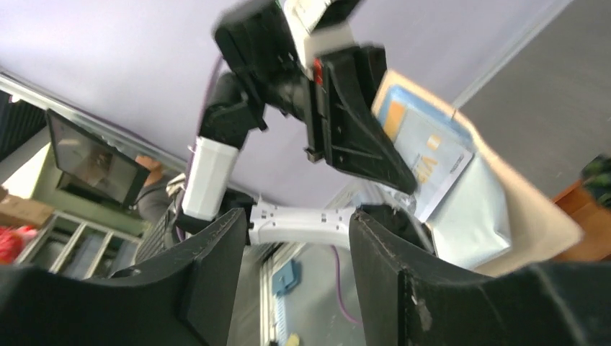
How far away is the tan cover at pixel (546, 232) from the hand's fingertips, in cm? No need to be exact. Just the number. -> 15
